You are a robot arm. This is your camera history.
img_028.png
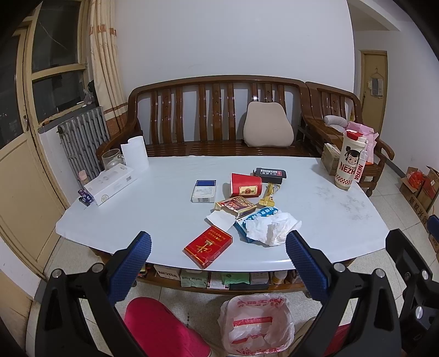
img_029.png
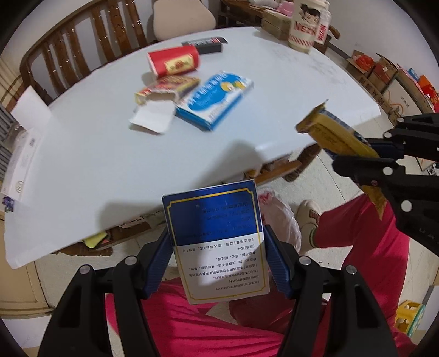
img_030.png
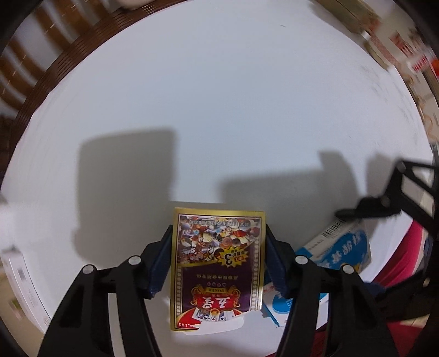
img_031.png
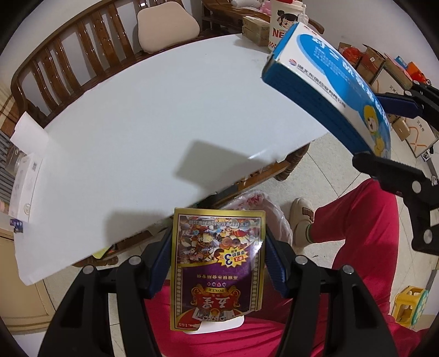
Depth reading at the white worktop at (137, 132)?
Approximately 0.271 m
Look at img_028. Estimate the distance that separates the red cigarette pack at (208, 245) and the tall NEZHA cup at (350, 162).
Approximately 0.478 m
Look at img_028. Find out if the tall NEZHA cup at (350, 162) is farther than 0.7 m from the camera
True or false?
False
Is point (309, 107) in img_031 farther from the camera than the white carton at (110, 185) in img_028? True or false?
False
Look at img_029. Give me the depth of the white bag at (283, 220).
Approximately 0.488 m
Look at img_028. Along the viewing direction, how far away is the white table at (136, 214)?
Approximately 0.431 m
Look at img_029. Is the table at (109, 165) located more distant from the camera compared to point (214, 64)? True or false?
False
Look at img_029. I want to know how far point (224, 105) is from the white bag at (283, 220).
Approximately 0.406 m
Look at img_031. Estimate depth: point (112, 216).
Approximately 0.220 m
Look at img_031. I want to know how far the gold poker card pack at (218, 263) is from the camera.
Approximately 0.093 m
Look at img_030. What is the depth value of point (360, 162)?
Approximately 0.140 m
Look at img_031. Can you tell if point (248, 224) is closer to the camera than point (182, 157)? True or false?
True
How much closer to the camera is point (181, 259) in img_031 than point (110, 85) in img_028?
0.952 m
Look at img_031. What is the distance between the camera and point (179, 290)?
Approximately 0.087 m
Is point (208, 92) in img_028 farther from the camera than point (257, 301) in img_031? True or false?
True
